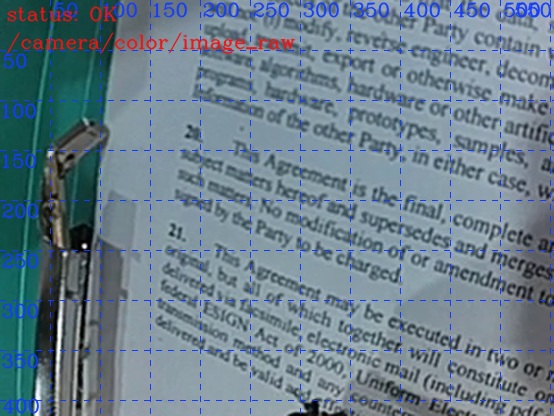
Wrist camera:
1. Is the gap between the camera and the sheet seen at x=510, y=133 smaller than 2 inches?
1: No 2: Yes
1
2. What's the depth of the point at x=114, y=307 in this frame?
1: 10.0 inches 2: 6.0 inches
2
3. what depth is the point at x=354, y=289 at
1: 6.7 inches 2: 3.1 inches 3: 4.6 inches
3
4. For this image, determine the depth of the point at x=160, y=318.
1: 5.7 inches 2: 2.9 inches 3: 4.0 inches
1
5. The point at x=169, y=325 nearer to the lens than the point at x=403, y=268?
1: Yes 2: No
2
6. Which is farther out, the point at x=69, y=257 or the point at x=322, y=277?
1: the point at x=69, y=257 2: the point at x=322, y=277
1
